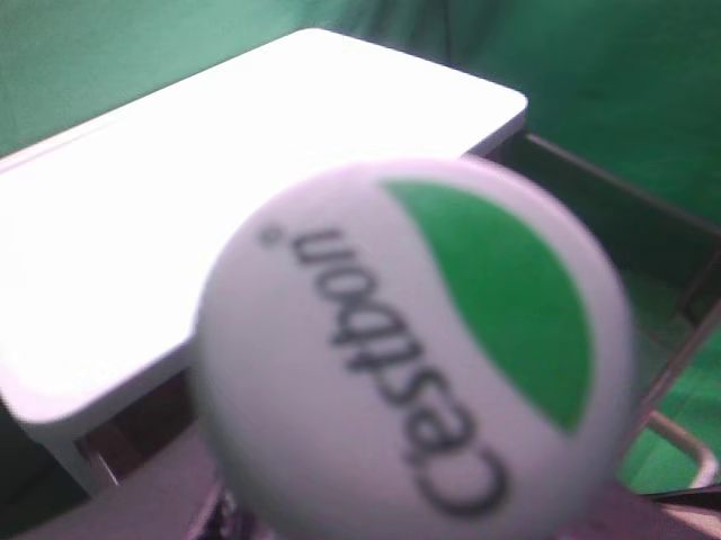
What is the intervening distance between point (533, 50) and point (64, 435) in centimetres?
56.4

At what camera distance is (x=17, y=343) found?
268 millimetres

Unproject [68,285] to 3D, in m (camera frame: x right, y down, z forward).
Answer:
(-0.156, 0.018, 0.298)

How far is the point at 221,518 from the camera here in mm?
64

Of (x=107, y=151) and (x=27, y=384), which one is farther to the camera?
(x=107, y=151)

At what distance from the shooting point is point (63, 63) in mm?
429

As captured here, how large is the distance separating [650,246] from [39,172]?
0.582m

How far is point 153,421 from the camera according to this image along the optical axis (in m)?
0.273

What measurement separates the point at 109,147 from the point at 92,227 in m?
0.103

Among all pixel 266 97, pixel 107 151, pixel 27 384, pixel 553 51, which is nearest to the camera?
pixel 27 384

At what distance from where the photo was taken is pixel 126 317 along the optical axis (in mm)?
275

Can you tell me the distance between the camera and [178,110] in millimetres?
452

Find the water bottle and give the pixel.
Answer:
[411,360]

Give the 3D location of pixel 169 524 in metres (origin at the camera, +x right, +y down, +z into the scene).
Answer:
(-0.021, 0.030, 0.062)

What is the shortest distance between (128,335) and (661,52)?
511mm

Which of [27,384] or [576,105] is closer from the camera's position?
[27,384]

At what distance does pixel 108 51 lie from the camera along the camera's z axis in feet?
1.473

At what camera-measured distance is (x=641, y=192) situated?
1.898 ft
